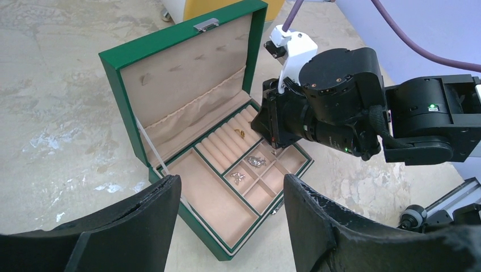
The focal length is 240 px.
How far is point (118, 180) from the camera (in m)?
0.377
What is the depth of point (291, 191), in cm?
12.3
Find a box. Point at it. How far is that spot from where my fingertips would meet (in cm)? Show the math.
Where the fingertips would meet: pixel (231, 179), depth ≈ 14.8 cm
Box: pixel (179, 71), depth ≈ 30.3 cm
Forward = object depth − fingertip depth = 30.3 − 14.8 = 15.5 cm
Right of the fingertips ≈ -7.3 cm
Down from the fingertips ≈ -10.9 cm
Straight-line distance = √(forward² + right² + down²) = √(15.5² + (-7.3)² + (-10.9)²) = 20.3 cm
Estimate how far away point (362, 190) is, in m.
0.526
